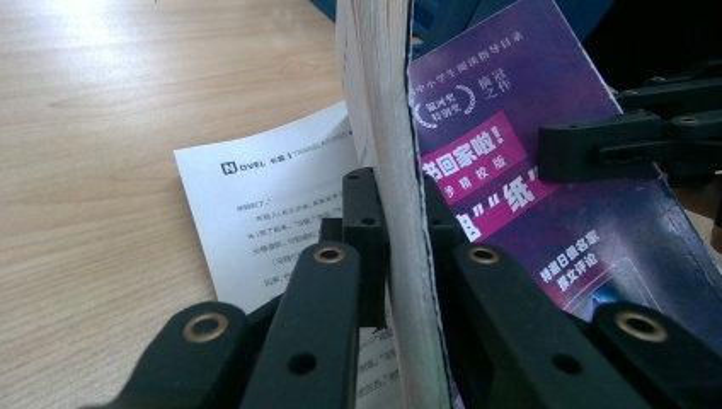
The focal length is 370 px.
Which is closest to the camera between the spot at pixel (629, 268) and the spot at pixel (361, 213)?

The spot at pixel (361, 213).

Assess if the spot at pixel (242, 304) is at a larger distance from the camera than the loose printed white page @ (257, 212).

No.

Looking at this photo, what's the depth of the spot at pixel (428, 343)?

About 7.4 cm.

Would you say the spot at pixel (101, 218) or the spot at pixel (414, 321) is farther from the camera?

The spot at pixel (101, 218).

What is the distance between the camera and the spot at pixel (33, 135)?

About 16.2 cm.

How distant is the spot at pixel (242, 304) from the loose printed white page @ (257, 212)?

About 4.4 cm.

